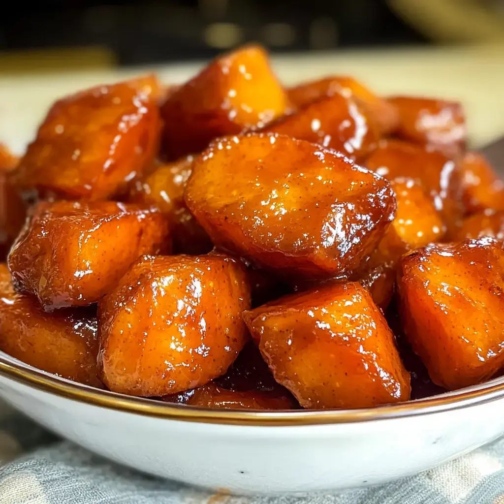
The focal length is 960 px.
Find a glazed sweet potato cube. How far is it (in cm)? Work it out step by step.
Position in the image: (289, 204)
Endpoints: (188, 180), (386, 227)
Size in pixels = sqrt((386 - 188)**2 + (227 - 180)**2) = 204 px
Actual size ~ 4.5 cm
Distance = focal length * actual size / size in pixels = 960 * 4.5 / 204 = 21.2 cm
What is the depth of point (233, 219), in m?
0.211
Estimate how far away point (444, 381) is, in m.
0.204
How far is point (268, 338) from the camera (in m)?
0.198
